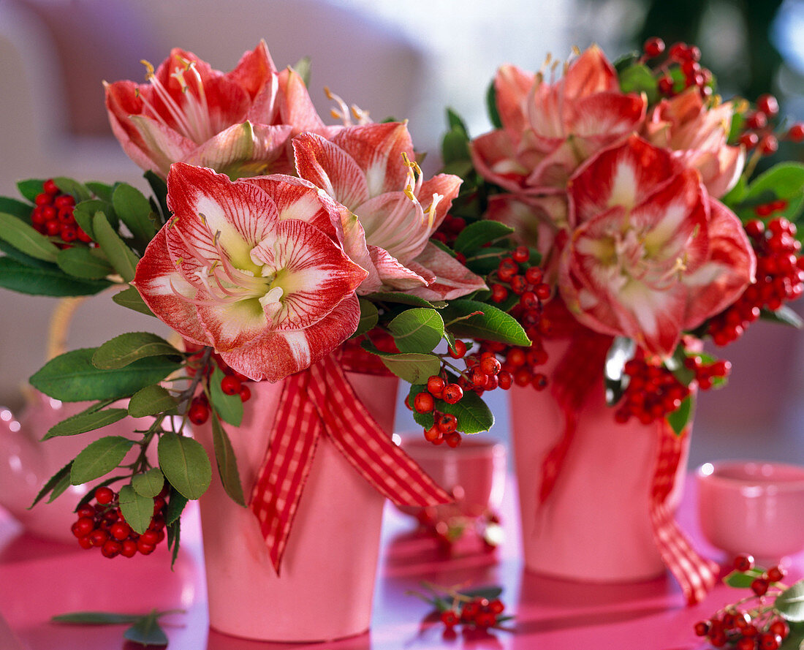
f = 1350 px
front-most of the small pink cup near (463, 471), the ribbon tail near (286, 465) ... The ribbon tail.
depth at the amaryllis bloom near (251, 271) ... 73cm.
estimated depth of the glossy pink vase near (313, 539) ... 81cm.
